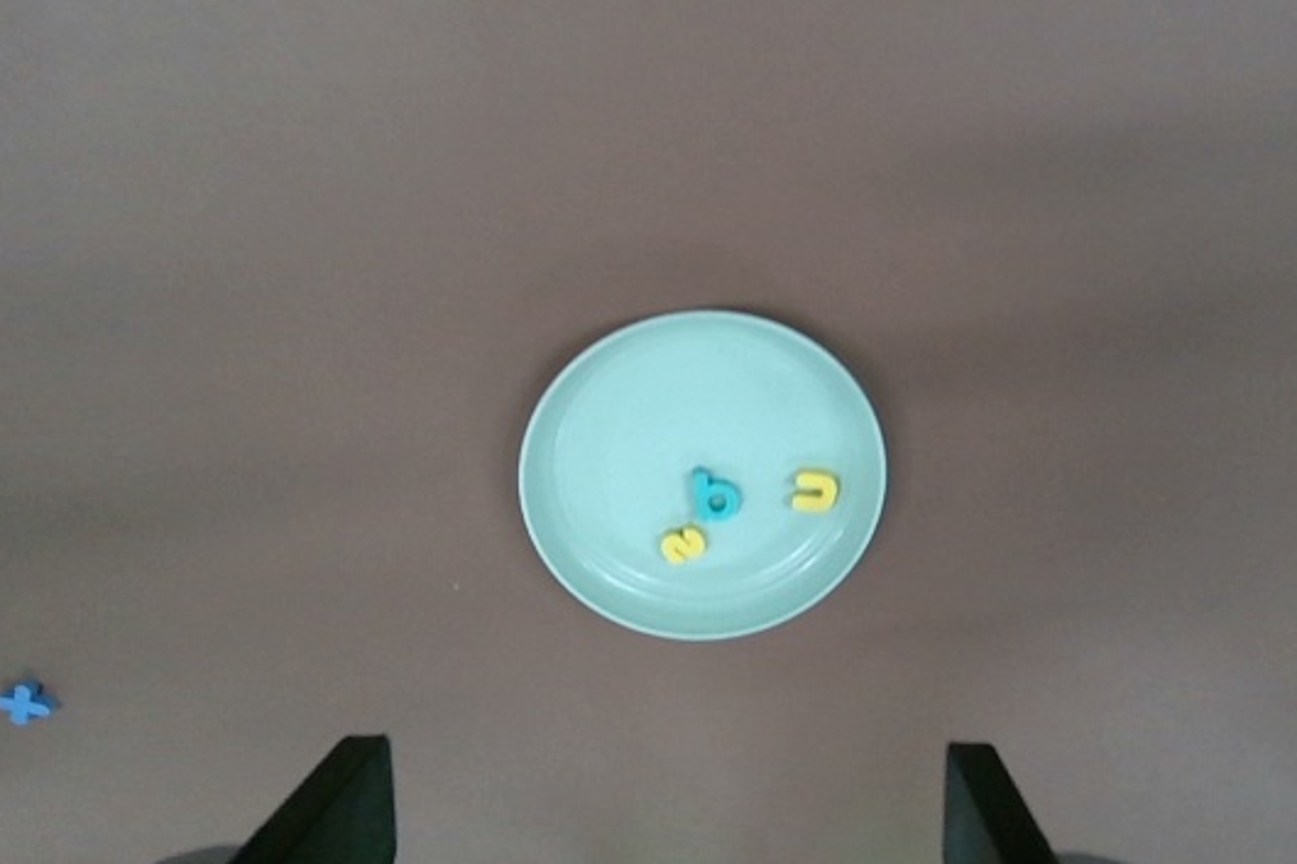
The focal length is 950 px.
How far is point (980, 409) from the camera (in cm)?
53.4
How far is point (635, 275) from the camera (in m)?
0.489
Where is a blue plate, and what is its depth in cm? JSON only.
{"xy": [703, 454], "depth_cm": 52.9}
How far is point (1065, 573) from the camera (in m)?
0.583
